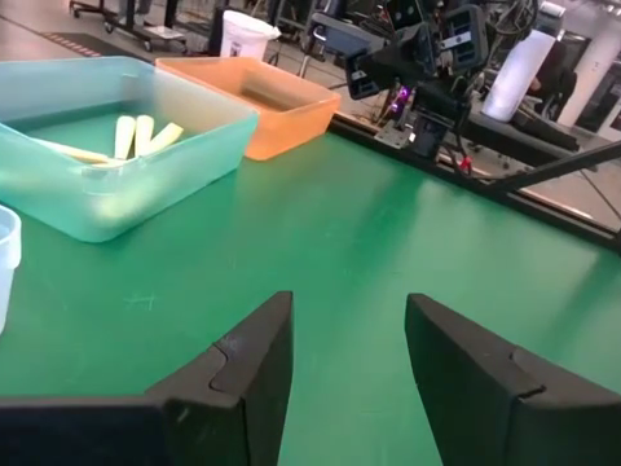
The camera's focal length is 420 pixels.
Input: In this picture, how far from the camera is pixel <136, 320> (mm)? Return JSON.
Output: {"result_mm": 263}
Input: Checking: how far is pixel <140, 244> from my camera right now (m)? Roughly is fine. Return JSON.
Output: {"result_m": 0.33}
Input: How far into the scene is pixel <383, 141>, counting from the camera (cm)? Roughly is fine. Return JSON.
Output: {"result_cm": 72}
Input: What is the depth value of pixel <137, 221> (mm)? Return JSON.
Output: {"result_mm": 344}
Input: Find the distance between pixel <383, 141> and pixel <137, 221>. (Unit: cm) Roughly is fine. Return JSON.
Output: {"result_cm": 48}
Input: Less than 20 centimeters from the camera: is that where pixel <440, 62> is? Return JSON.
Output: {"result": false}
